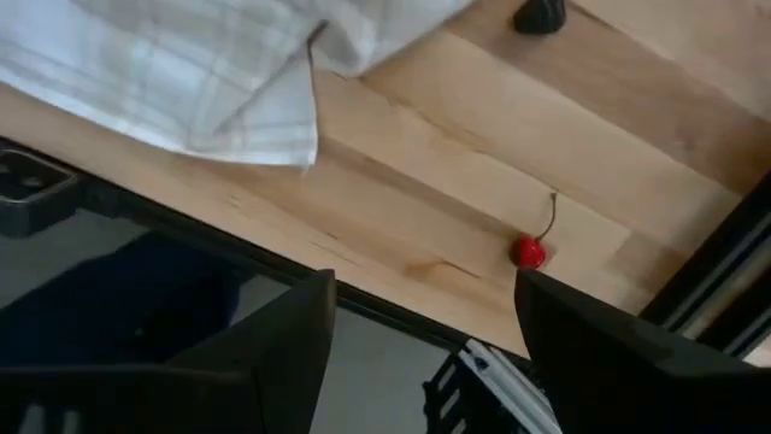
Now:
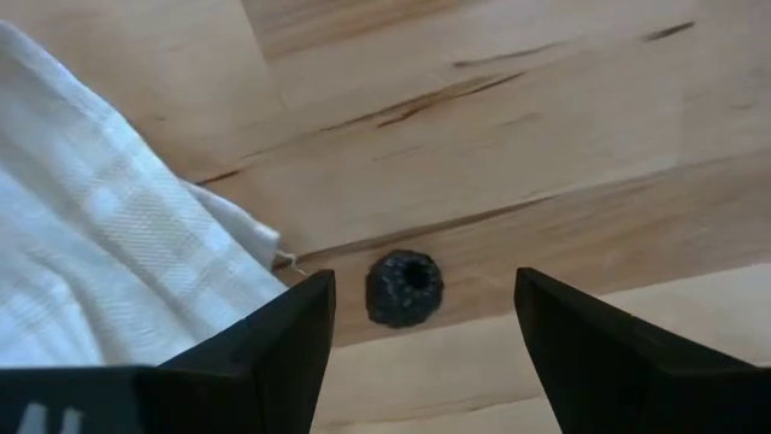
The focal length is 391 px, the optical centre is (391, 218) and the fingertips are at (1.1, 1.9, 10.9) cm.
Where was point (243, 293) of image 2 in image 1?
out of view
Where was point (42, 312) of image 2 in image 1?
out of view
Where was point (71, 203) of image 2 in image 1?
out of view
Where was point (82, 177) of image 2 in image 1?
out of view
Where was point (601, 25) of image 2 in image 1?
out of view
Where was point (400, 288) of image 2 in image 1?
[552, 3]
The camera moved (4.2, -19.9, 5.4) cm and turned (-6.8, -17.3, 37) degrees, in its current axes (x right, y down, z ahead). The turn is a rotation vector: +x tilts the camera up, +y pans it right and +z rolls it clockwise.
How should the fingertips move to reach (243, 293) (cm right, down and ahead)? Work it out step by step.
Match in image 1: out of view, so can't triangulate
Estimated depth ~ 10.7 cm
Right of the camera = (x - centre x) * depth / focal length = (243 - 391) * 10.7 / 391 = -4.1 cm
Down from the camera = (y - centre y) * depth / focal length = (293 - 218) * 10.7 / 391 = 2.1 cm
From the fingertips = (right, down, depth) - fingertips = (-4.1, 2.1, 10.7) - (1.1, 1.9, 10.9) = (-5.2, 0.2, -0.2) cm
Would the fingertips close on that exact spot? no
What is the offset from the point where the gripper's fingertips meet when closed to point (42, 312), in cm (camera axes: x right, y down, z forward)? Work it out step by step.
Match in image 1: out of view, so can't triangulate
Estimated depth ~ 10.0 cm
Right of the camera ~ -9.1 cm
Down from the camera ~ 2.4 cm
From the fingertips = (right, down, depth) - fingertips = (-9.1, 2.4, 10.0) - (1.1, 1.9, 10.9) = (-10.2, 0.5, -0.9) cm
Would the fingertips close on that exact spot? no
